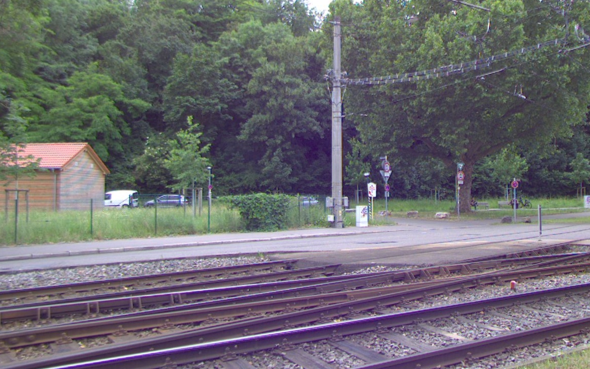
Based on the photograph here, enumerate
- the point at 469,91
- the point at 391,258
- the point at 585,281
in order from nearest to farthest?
the point at 585,281, the point at 391,258, the point at 469,91

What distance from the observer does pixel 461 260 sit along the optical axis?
11.1 m

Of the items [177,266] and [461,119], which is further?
[461,119]

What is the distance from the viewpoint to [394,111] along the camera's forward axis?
1463 inches

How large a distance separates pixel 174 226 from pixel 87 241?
4594 millimetres

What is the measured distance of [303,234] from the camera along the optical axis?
21.0 meters

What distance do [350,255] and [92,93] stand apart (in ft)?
149

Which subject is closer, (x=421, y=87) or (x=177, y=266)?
(x=177, y=266)

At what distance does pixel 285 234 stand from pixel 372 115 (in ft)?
75.3

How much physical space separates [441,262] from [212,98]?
144ft

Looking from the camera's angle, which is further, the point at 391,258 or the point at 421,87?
the point at 421,87

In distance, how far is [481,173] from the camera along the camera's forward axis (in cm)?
5882

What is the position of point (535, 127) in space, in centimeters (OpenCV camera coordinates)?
(1779, -407, 3557)

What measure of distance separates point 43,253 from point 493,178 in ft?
180

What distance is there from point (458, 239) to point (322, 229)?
8.62 metres

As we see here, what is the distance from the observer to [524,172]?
197ft

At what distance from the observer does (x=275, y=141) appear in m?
52.6

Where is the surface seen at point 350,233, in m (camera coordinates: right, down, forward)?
(2.33, 1.96, 21.03)

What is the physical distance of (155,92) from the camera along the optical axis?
6061 centimetres

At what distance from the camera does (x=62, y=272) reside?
1044 centimetres

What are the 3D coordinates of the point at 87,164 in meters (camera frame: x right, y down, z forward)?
(-14.33, -1.31, 36.24)

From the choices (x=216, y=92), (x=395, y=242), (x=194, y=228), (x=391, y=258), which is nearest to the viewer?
(x=391, y=258)

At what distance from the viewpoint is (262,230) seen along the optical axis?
22.4 m
